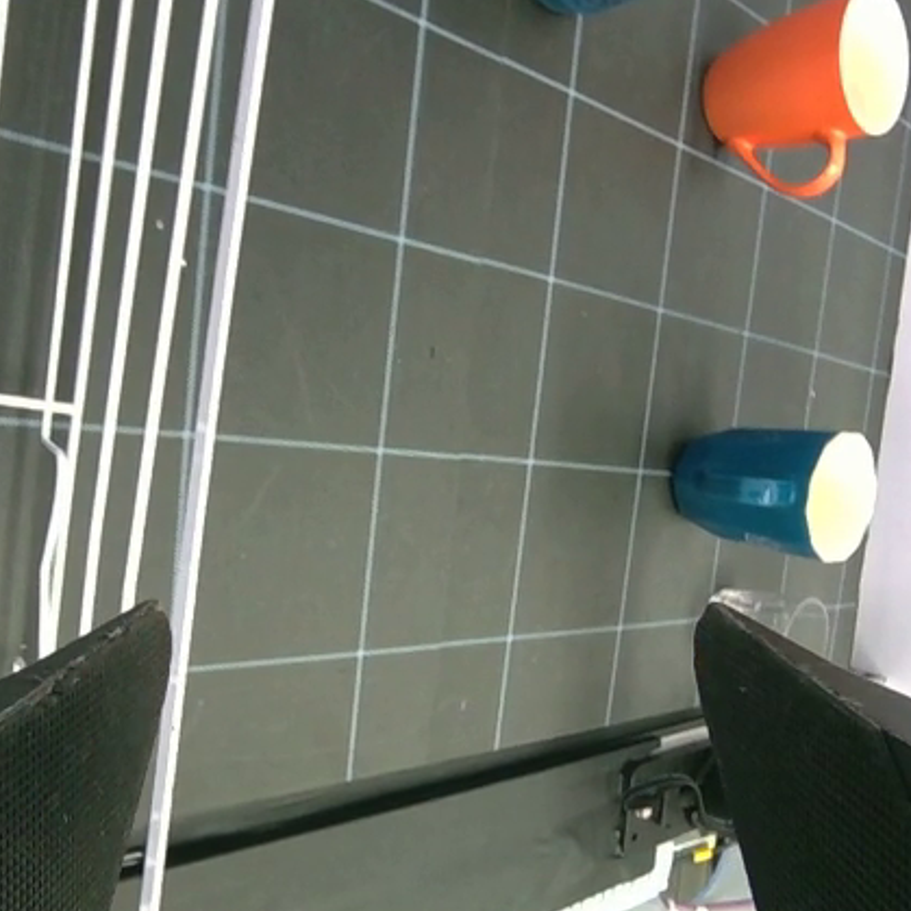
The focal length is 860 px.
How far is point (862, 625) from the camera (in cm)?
88.2
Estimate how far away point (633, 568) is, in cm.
59.2
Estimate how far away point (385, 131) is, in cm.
42.3
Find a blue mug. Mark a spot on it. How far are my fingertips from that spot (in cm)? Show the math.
Where the fingertips would meet: pixel (430, 618), depth ~ 14.9 cm
Blue mug: pixel (792, 492), depth ~ 51.0 cm
Ahead = object depth - fingertip depth = 51.0 - 14.9 = 36.1 cm
Right of the fingertips ~ 20.9 cm
Down from the fingertips ~ -3.1 cm
Straight-line distance = sqrt(ahead**2 + right**2 + down**2) = sqrt(36.1**2 + 20.9**2 + (-3.1)**2) = 41.8 cm
